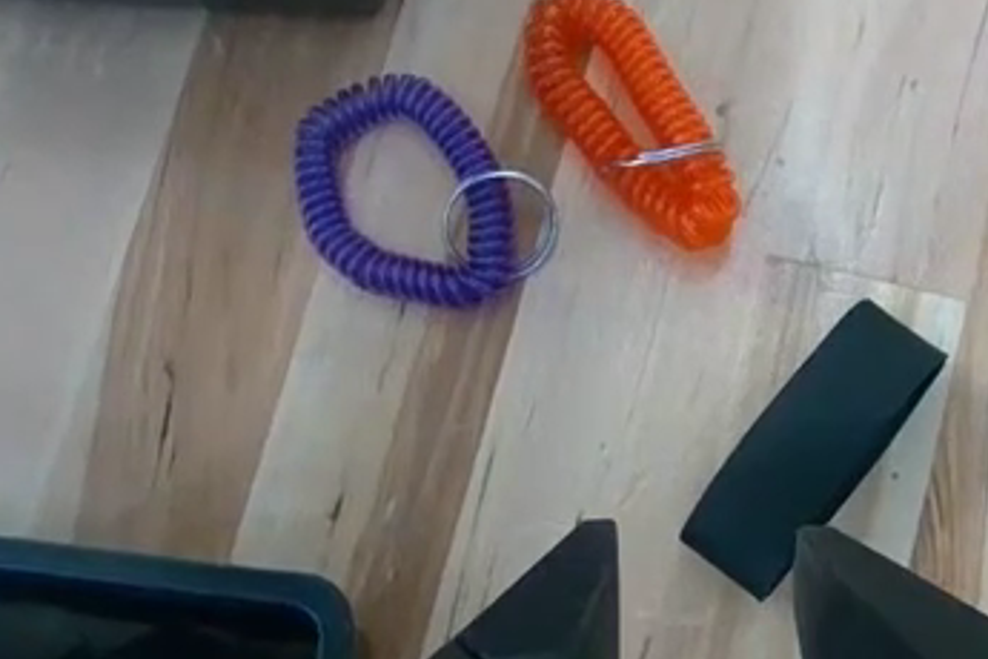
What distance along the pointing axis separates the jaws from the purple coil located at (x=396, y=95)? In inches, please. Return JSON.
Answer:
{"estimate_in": 4.3}
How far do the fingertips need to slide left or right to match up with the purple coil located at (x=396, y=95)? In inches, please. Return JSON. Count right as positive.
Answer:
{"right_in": -2.2}
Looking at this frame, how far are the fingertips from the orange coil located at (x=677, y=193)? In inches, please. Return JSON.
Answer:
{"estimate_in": 3.7}
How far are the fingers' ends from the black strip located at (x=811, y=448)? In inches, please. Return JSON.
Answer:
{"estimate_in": 2.7}
